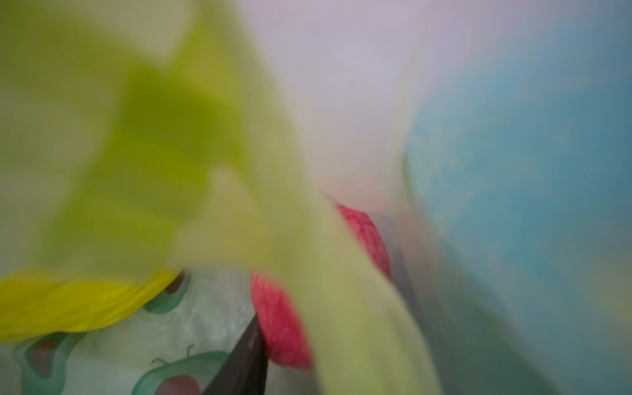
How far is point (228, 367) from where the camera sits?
0.209 ft

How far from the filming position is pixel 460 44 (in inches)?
9.44

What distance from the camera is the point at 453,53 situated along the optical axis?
0.234 m

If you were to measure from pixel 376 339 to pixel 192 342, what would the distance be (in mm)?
116

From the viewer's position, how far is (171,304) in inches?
5.60

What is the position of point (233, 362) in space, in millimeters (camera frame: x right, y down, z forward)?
(-25, 47, 66)

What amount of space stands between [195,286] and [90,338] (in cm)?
6.8

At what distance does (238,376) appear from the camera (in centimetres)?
6.2

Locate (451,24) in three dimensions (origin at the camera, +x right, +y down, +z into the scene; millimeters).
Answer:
(157, -184, 259)

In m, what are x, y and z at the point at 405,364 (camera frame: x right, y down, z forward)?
(0.025, 0.047, 0.064)

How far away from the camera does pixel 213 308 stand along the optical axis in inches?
5.48

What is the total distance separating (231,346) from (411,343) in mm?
100

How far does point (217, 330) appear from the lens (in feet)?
0.438

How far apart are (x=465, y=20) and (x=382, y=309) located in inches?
12.76

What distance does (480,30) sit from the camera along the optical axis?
9.75 inches

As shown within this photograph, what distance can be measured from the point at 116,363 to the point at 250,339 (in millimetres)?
127

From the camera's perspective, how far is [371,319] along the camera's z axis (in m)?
0.085
